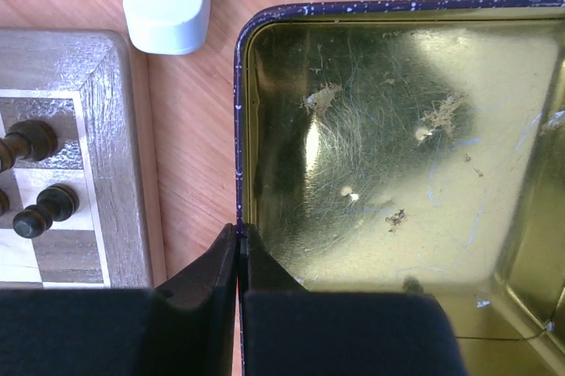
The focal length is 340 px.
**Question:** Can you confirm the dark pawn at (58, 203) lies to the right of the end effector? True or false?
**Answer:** false

